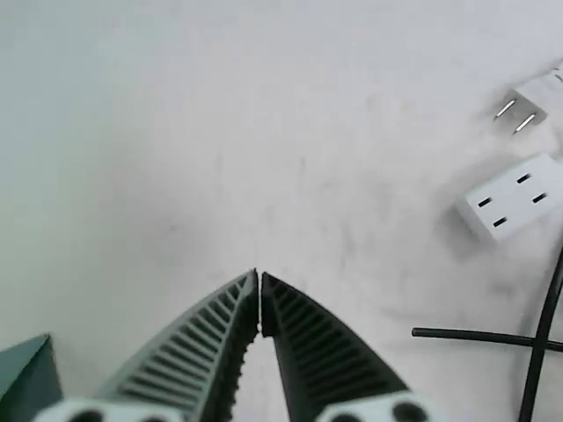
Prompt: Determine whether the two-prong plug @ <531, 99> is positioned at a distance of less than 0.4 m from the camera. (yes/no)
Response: yes

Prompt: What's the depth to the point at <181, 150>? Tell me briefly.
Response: Roughly 0.230 m.

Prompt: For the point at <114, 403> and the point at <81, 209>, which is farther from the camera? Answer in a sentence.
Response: The point at <81, 209> is the more distant one.

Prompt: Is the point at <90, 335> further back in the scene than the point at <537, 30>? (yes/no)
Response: yes

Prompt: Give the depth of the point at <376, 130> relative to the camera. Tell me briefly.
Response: Looks like 0.211 m.

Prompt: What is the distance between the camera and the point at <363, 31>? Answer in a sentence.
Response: That's 0.214 m.

